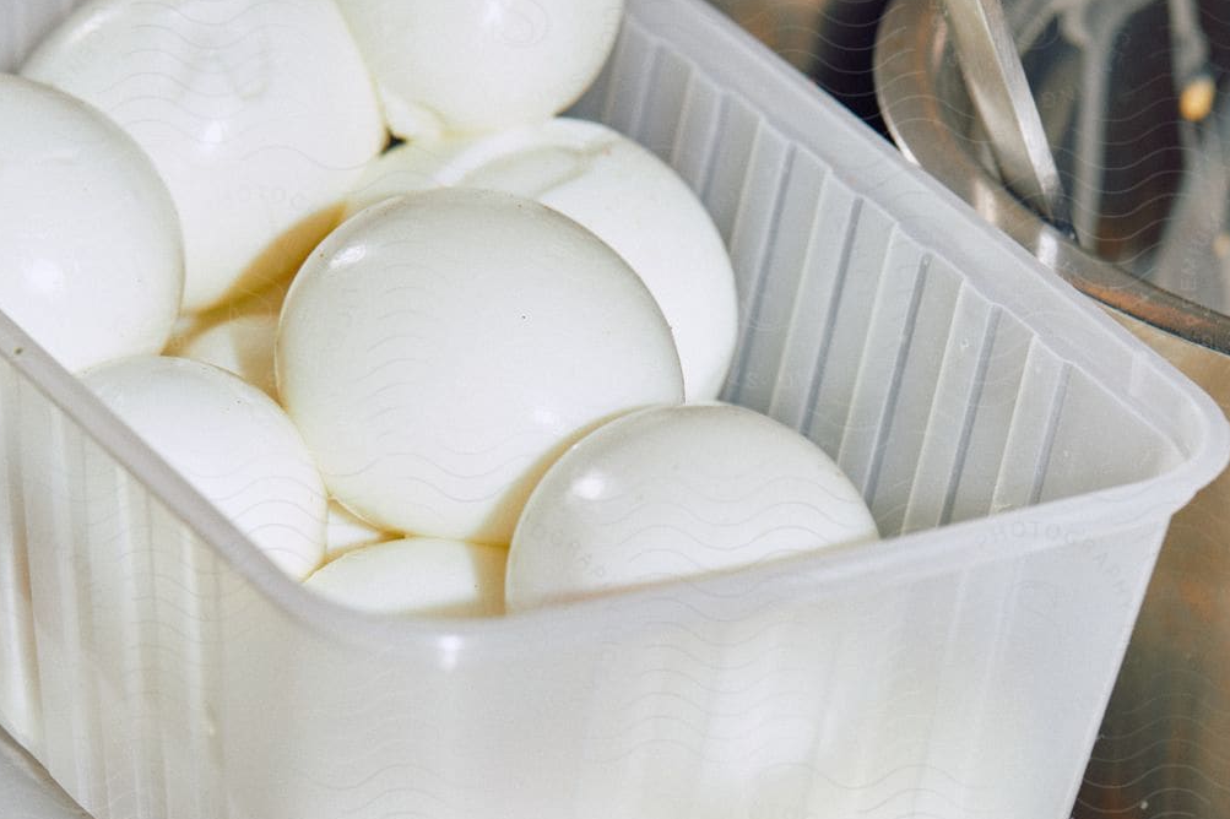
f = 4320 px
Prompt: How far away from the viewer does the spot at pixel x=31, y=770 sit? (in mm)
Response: 534 mm

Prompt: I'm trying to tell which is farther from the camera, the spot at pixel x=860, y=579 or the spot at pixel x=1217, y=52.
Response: the spot at pixel x=1217, y=52

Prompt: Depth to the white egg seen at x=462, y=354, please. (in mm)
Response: 500 mm

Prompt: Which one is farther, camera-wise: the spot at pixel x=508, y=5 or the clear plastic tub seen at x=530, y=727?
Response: the spot at pixel x=508, y=5

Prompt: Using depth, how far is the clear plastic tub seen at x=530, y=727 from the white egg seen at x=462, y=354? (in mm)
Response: 59 mm

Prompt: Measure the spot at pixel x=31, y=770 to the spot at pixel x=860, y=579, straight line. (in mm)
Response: 118 mm

